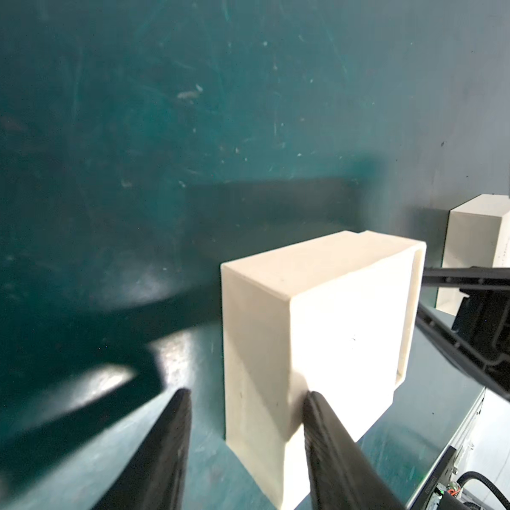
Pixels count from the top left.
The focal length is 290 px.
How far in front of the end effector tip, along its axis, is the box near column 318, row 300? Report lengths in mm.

10

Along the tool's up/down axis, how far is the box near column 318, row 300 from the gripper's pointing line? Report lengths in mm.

up 34

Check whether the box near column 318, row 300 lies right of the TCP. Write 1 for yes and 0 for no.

1

